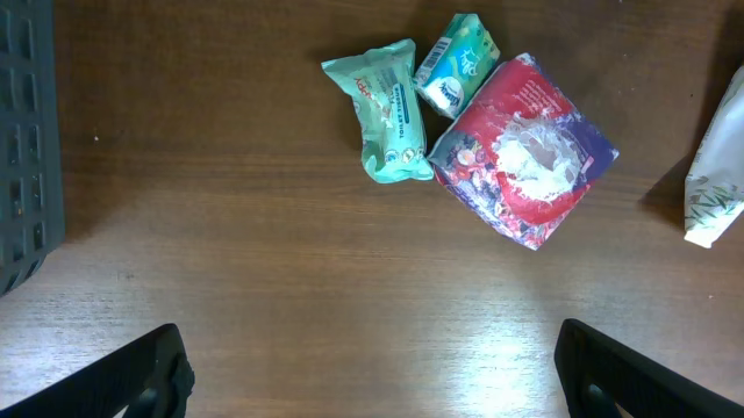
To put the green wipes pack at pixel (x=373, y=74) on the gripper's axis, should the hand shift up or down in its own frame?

up

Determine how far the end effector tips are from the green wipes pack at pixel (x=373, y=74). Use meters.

0.261 meters

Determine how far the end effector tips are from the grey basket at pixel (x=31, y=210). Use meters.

0.321 meters

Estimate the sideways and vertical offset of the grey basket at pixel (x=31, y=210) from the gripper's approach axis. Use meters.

left by 0.258 meters; down by 0.053 meters

